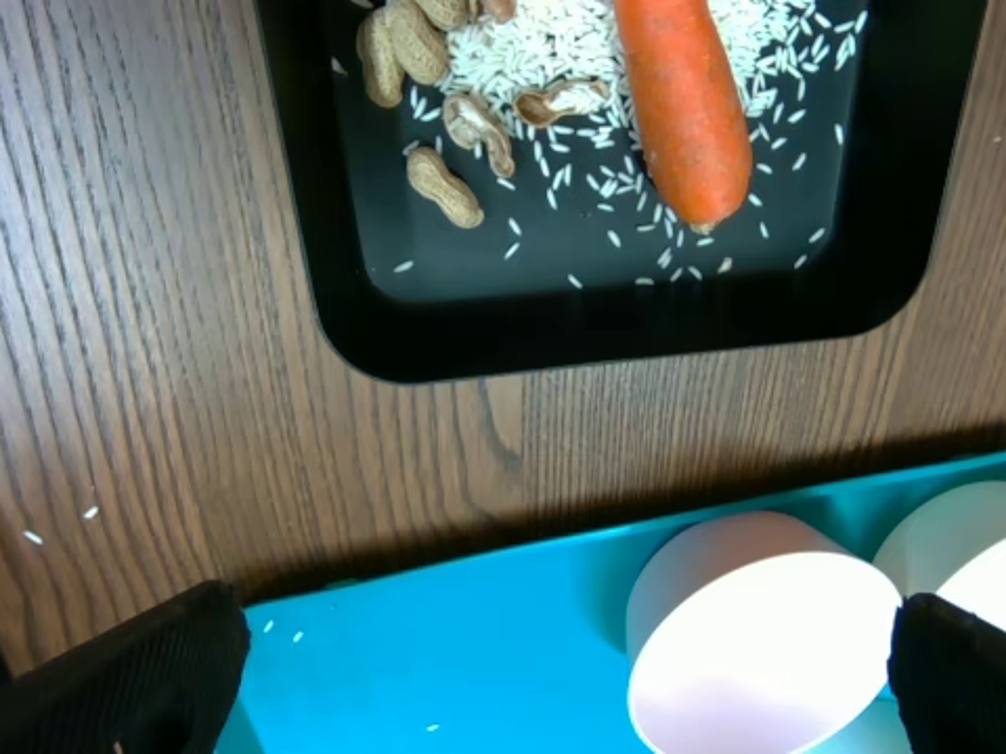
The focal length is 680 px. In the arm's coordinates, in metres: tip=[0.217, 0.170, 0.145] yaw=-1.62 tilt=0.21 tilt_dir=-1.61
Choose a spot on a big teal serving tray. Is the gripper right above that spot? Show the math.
Big teal serving tray: pixel (453, 656)
Spot straight below the gripper: (473, 286)
Offset right in the image ≈ -0.018 m
Offset up in the image ≈ -0.170 m
Image right, in the arm's axes = (cos(yaw), sin(yaw)) = (cos(-1.62), sin(-1.62)) = (-0.049, -0.999)
Image up, in the arm's axes = (-sin(yaw), cos(yaw)) = (0.999, -0.049)
Move = offset right · image right + offset up · image up = -0.018 · (-0.049, -0.999) + (-0.170) · (0.999, -0.049) = (-0.169, 0.026) m
New position = tip + move = (0.217, 0.170) + (-0.169, 0.026) = (0.048, 0.196) m
Length of the move = √((-0.169)² + 0.026²) = 0.171 m
Lined up (within 0.02 m)? 0.171 ≥ 0.02, so no
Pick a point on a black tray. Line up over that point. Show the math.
Black tray: pixel (487, 315)
Spot straight below the gripper: (473, 286)
Offset right in the image ≈ 0.003 m
Offset up in the image ≈ -0.009 m
Image right, in the arm's axes = (cos(yaw), sin(yaw)) = (cos(-1.62), sin(-1.62)) = (-0.049, -0.999)
Image up, in the arm's axes = (-sin(yaw), cos(yaw)) = (0.999, -0.049)
Move = offset right · image right + offset up · image up = 0.003 · (-0.049, -0.999) + (-0.009) · (0.999, -0.049) = (-0.009, -0.003) m
New position = tip + move = (0.217, 0.170) + (-0.009, -0.003) = (0.208, 0.167) m
Length of the move = √((-0.009)² + (-0.003)²) = 0.009 m
Lined up to begin with (within 0.02 m)? 0.009 < 0.02, so yes
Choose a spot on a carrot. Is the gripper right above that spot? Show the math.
Carrot: pixel (686, 97)
Spot straight below the gripper: (473, 286)
Offset right in the image ≈ 0.058 m
Offset up in the image ≈ 0.061 m
Image right, in the arm's axes = (cos(yaw), sin(yaw)) = (cos(-1.62), sin(-1.62)) = (-0.049, -0.999)
Image up, in the arm's axes = (-sin(yaw), cos(yaw)) = (0.999, -0.049)
Move = offset right · image right + offset up · image up = 0.058 · (-0.049, -0.999) + 0.061 · (0.999, -0.049) = (0.058, -0.061) m
New position = tip + move = (0.217, 0.170) + (0.058, -0.061) = (0.275, 0.109) m
Length of the move = √(0.058² + (-0.061)²) = 0.084 m
Lined up (within 0.02 m)? 0.084 ≥ 0.02, so no
